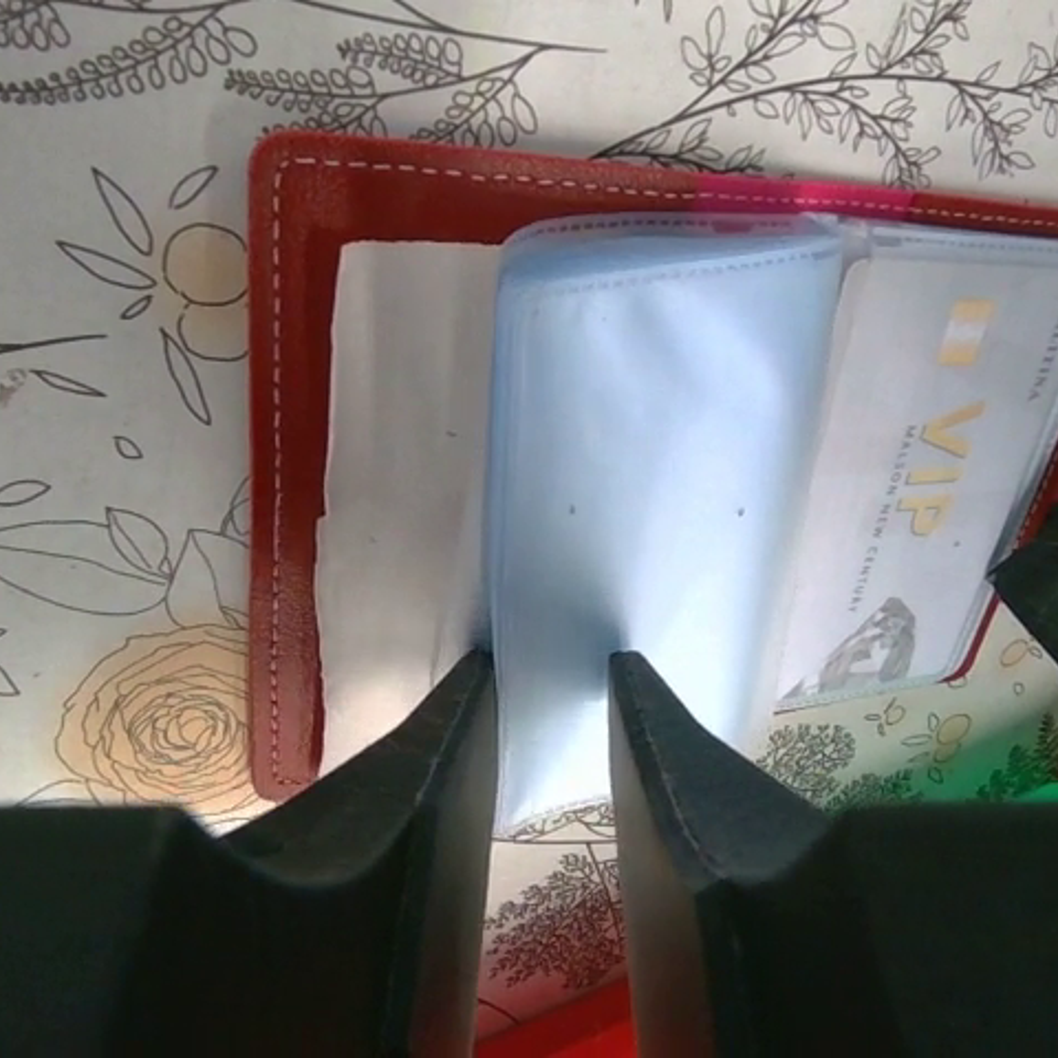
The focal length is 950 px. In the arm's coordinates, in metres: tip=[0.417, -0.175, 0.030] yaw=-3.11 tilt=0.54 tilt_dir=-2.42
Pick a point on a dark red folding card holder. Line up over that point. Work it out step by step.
Dark red folding card holder: at (342, 188)
Spot straight below the gripper: (557, 658)
Gap right in the image ≈ -0.022 m
Gap up in the image ≈ 0.071 m
Image right, in the arm's axes = (cos(yaw), sin(yaw)) = (cos(-3.11), sin(-3.11)) = (-1.000, -0.032)
Image up, in the arm's axes = (-sin(yaw), cos(yaw)) = (0.032, -1.000)
Move = gap right · image right + gap up · image up = -0.022 · (-1.000, -0.032) + 0.071 · (0.032, -1.000) = (0.024, -0.070) m
Goal = tip + move = (0.417, -0.175) + (0.024, -0.070) = (0.441, -0.245) m
Distance to move = √(0.024² + (-0.070)²) = 0.074 m
Lined up to begin with (within 0.02 m)? 0.074 ≥ 0.02, so no
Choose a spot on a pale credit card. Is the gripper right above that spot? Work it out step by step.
Pale credit card: at (973, 309)
Spot straight below the gripper: (557, 658)
Gap right in the image ≈ 0.077 m
Gap up in the image ≈ 0.046 m
Image right, in the arm's axes = (cos(yaw), sin(yaw)) = (cos(-3.11), sin(-3.11)) = (-1.000, -0.032)
Image up, in the arm's axes = (-sin(yaw), cos(yaw)) = (0.032, -1.000)
Move = gap right · image right + gap up · image up = 0.077 · (-1.000, -0.032) + 0.046 · (0.032, -1.000) = (-0.076, -0.048) m
Goal = tip + move = (0.417, -0.175) + (-0.076, -0.048) = (0.341, -0.223) m
Distance to move = √((-0.076)² + (-0.048)²) = 0.090 m
Lined up (within 0.02 m)? 0.090 ≥ 0.02, so no
